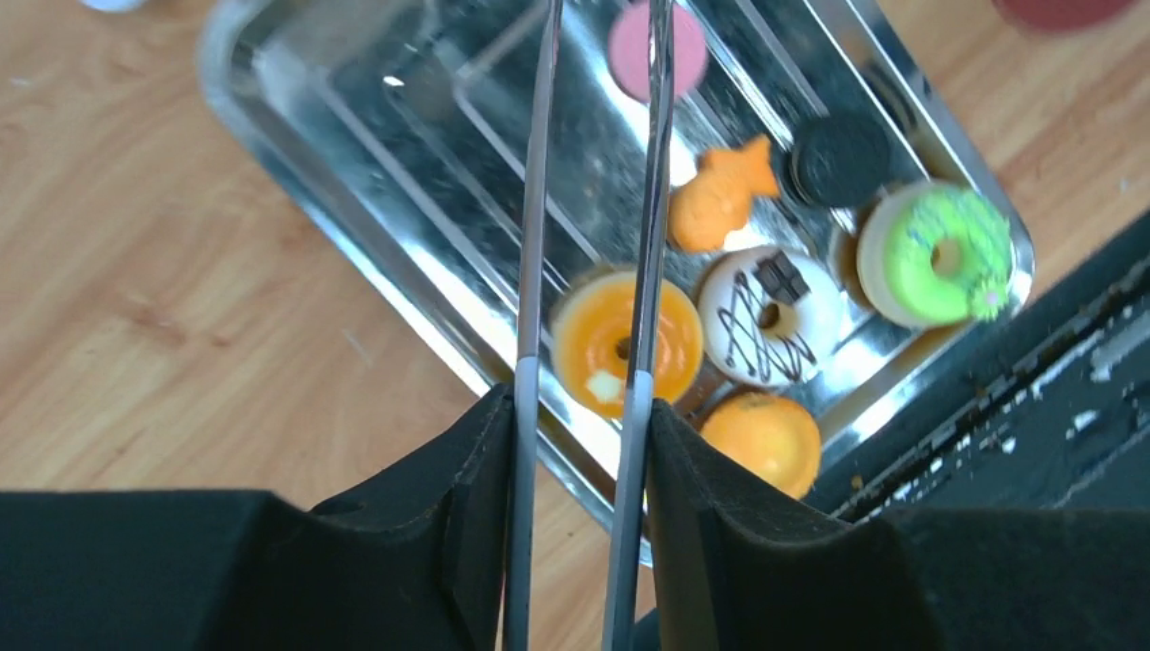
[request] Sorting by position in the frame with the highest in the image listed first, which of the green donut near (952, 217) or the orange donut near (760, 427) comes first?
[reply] the green donut
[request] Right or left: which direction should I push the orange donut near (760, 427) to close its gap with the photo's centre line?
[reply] left
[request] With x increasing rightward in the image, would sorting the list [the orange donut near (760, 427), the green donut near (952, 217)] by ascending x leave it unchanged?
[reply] yes
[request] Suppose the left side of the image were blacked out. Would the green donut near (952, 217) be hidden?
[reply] no
